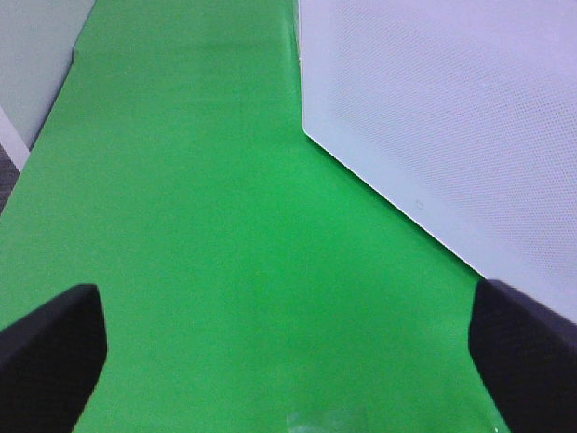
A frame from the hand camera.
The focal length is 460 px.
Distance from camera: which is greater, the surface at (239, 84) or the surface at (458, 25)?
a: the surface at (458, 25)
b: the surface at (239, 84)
b
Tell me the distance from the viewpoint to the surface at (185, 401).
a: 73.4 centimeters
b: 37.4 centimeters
b
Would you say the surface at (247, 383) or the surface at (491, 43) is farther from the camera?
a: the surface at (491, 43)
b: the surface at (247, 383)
b
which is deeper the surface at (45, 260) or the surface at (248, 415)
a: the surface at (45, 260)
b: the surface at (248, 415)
a
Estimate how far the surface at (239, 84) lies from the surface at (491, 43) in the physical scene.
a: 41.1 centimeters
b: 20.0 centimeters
a
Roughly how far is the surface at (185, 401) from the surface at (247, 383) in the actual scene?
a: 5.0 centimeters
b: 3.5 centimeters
a
